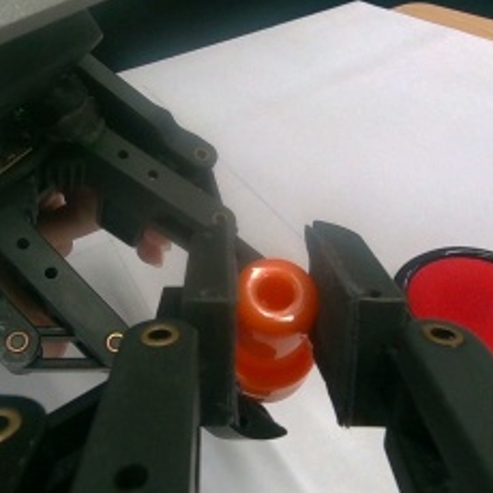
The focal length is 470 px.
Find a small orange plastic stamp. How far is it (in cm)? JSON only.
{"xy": [277, 290], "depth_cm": 9.4}
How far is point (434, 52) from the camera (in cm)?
42.0
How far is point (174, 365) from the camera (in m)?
0.06
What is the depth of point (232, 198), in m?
0.29
